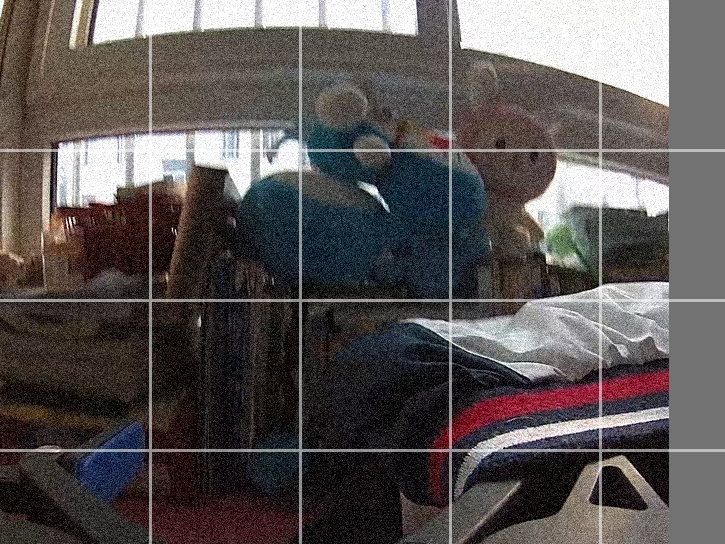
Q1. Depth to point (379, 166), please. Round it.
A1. 48 cm

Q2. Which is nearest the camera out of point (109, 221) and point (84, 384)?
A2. point (84, 384)

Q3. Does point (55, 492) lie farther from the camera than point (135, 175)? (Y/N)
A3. N

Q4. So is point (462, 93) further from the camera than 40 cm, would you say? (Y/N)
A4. Y

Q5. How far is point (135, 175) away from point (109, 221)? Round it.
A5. 26 cm

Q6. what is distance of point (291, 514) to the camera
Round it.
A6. 46 cm

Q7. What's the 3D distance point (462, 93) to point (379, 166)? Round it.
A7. 27 cm

